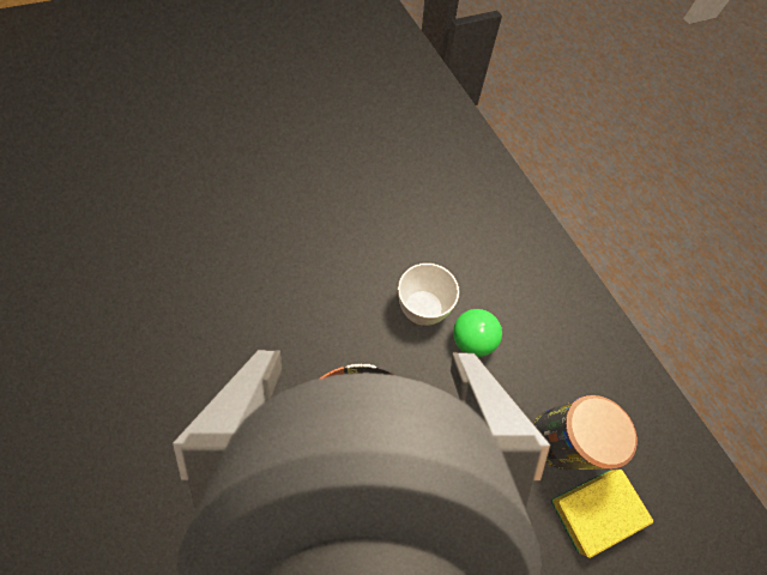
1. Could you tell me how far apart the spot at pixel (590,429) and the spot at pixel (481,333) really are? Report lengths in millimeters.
160mm
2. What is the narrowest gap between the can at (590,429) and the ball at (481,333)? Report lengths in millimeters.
99mm
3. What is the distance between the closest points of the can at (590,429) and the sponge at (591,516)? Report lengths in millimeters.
19mm
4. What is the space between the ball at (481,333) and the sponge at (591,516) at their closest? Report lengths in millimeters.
187mm
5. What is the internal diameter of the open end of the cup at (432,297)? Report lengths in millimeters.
81mm
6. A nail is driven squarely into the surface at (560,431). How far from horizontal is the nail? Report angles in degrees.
0°
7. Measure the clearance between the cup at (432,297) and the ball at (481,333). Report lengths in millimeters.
14mm
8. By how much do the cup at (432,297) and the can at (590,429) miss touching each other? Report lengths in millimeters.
175mm
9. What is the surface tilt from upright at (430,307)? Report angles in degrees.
90°
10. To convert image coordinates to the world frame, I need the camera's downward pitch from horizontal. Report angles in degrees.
63°
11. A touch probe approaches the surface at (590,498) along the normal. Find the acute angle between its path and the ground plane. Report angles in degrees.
90°
